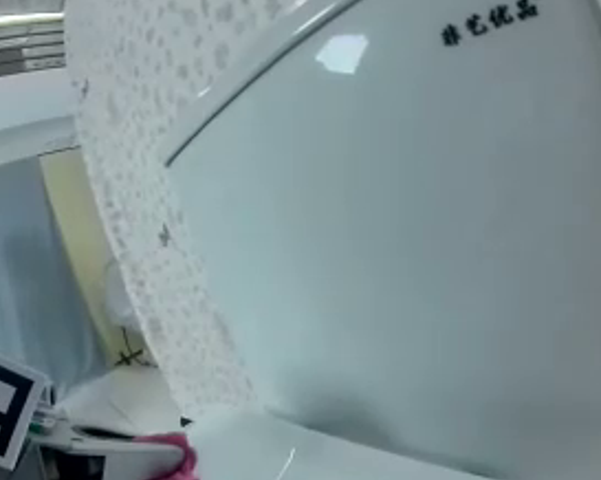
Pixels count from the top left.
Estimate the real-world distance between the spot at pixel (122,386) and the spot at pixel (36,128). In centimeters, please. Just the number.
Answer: 260.8
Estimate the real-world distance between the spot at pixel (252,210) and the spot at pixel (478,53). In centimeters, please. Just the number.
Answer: 18.5
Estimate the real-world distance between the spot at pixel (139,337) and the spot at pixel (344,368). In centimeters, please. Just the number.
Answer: 257.2
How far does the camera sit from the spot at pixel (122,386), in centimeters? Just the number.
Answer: 184.9
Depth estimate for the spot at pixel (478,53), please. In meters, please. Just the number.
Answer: 0.142
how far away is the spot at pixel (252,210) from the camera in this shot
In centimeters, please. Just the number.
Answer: 26.9
